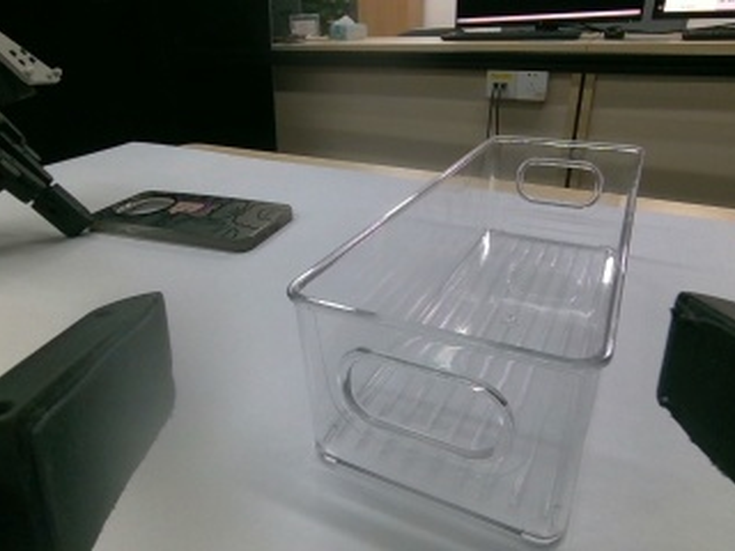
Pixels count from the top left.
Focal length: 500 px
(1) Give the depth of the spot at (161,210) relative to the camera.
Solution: 42.2 centimetres.
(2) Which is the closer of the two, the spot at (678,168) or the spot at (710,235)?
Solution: The spot at (710,235).
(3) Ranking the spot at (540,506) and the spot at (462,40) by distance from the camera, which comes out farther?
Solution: The spot at (462,40).
